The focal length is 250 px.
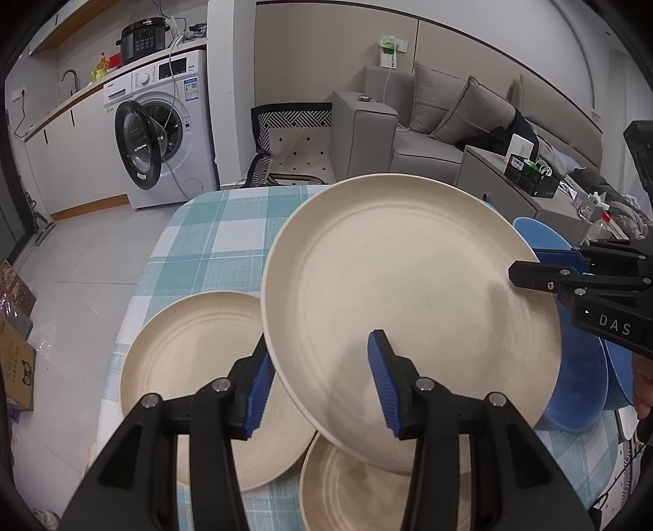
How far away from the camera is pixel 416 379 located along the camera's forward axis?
8.0 cm

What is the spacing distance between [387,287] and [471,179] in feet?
2.76

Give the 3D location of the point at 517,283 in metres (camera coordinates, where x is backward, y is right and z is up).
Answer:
(-0.141, 0.138, -0.009)

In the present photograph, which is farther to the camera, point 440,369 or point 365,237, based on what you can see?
point 365,237

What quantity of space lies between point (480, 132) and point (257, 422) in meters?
1.53

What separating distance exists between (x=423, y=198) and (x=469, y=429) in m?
0.17

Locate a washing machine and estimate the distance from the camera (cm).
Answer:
[163, 135], 88.7 cm

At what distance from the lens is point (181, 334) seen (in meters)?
0.23

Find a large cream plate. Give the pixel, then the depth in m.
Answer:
(408, 294), 0.150 m

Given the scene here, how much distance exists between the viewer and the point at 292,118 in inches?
57.13

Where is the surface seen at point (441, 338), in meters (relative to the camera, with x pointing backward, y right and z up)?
(-0.134, 0.070, -0.040)

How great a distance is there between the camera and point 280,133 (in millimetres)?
1528

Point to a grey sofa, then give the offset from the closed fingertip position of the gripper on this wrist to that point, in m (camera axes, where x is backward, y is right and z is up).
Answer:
[429, 123], offset (-1.082, 0.622, 0.916)

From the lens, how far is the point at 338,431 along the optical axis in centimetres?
9.5

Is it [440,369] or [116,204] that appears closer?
[440,369]

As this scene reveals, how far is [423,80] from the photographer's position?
3.481ft

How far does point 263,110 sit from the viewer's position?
1366mm

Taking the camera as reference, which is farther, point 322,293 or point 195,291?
point 195,291

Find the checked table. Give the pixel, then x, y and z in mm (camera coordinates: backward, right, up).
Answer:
(212, 245), at (-340, -164, 37)

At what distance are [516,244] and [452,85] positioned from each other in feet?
5.00

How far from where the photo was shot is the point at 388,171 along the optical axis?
1.02 m
